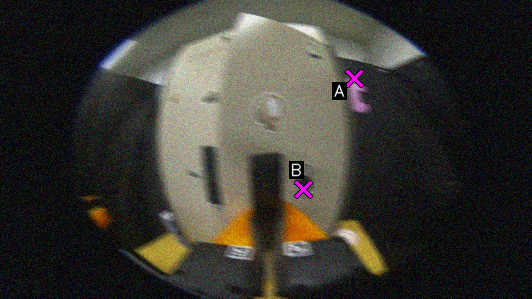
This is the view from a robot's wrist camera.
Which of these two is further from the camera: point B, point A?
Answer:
point A
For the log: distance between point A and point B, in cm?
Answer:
48.4
